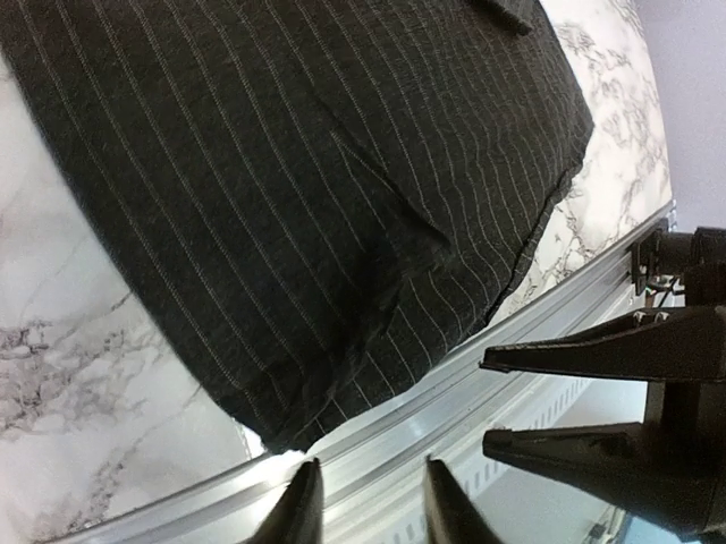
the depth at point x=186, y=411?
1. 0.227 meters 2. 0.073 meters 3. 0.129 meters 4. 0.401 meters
3

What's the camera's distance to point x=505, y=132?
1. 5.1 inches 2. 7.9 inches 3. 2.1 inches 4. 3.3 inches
2

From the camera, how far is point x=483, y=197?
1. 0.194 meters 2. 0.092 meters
1

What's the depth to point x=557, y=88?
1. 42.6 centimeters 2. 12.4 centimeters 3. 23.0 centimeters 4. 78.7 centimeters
3

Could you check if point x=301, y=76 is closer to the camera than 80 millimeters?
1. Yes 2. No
2

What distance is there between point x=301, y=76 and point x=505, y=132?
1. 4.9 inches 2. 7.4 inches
1

